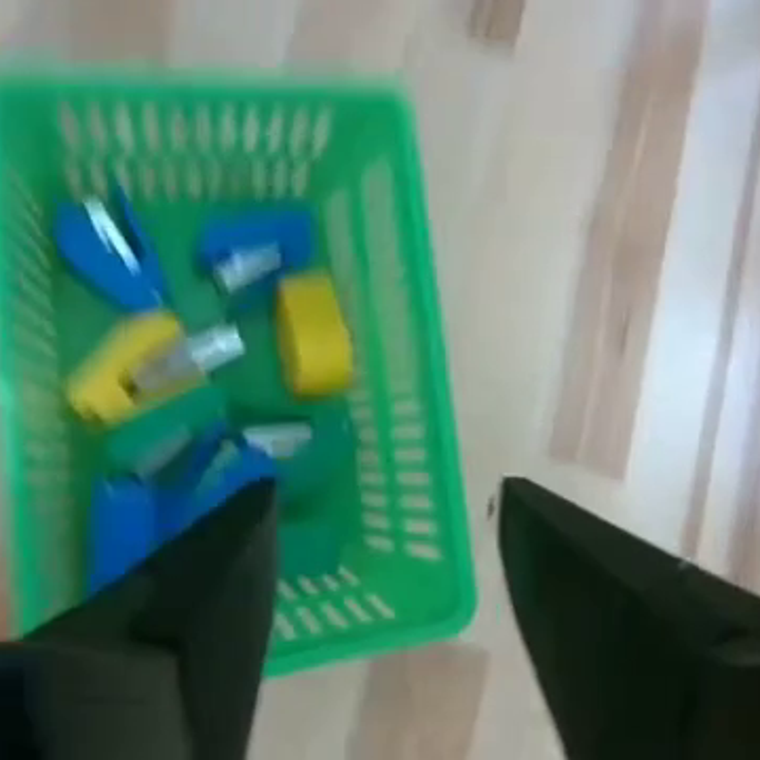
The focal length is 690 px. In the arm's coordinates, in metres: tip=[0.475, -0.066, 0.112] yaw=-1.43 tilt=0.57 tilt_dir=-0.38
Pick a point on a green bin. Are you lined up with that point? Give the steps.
Green bin: pixel (381, 317)
Going straight down, the gripper lands at: (249, 495)
Gap right in the picture ~ 0.033 m
Gap up in the picture ~ 0.053 m
Picture right, in the arm's axes = (cos(yaw), sin(yaw)) = (cos(-1.43), sin(-1.43)) = (0.140, -0.990)
Picture up, in the arm's axes = (-sin(yaw), cos(yaw)) = (0.990, 0.140)
Move = gap right * picture right + gap up * picture up = 0.033 * (0.140, -0.990) + 0.053 * (0.990, 0.140) = (0.057, -0.025) m
Target = tip + move = (0.475, -0.066) + (0.057, -0.025) = (0.532, -0.091) m
Length of the move = sqrt(0.057**2 + (-0.025)**2) = 0.062 m
Lined up (within 0.02 m)? 0.062 >= 0.02, so no
